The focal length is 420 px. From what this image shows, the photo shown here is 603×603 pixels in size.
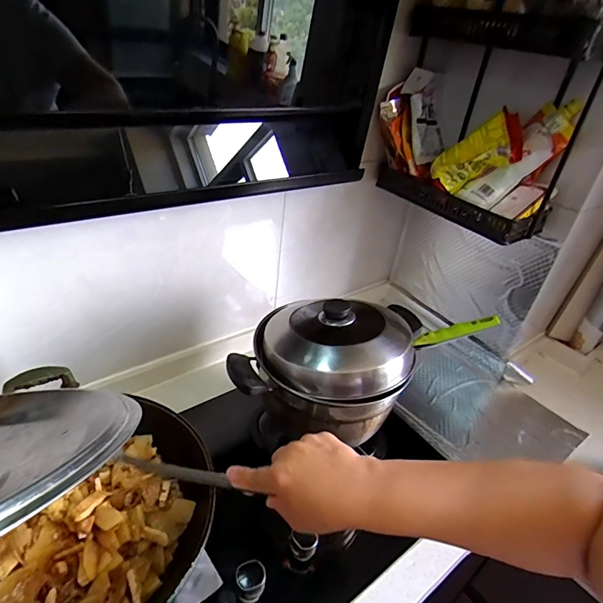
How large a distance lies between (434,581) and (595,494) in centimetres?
39.9

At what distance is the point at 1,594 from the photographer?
442 mm

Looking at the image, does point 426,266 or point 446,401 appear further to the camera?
point 426,266

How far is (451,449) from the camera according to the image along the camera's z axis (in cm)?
85.1

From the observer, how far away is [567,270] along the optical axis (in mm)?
1009

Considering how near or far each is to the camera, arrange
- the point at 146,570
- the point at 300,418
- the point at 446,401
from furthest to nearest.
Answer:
the point at 446,401 → the point at 300,418 → the point at 146,570

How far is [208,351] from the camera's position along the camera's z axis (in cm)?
89.0

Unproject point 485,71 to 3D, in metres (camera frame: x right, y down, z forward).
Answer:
(0.391, -0.488, 0.890)

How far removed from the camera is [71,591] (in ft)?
1.52

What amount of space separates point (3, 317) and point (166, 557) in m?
0.45

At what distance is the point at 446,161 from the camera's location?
87.2 cm

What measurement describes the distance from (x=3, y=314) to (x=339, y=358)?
53.2 cm

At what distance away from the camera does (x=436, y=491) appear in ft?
1.16

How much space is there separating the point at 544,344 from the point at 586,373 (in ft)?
0.44

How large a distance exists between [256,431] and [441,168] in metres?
0.65

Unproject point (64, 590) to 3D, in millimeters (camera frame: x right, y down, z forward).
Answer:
(-262, 319, 463)

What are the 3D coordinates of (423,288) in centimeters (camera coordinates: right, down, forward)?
(34.6, -3.6, 119.0)

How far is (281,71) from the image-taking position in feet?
7.11

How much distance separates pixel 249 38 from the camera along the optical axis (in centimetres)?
222.8

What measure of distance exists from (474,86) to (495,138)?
0.624 feet

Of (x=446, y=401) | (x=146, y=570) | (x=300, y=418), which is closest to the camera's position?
(x=146, y=570)

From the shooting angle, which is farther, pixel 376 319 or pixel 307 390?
pixel 376 319

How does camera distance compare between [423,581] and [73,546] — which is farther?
[423,581]
